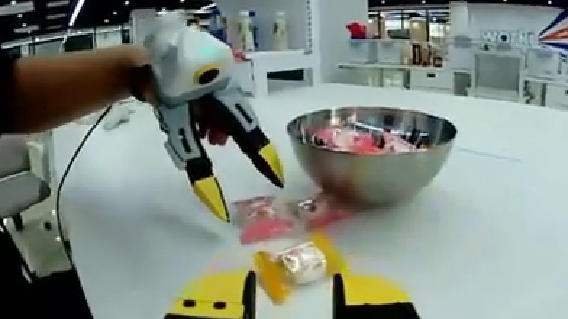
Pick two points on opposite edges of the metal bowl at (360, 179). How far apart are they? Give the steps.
Real span ≈ 15.3 cm
Edge pixels: (297, 156), (447, 156)
Apparent span = 447 - 297 = 150 px
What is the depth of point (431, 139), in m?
0.36
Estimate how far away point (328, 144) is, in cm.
39.1
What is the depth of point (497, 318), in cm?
15.4
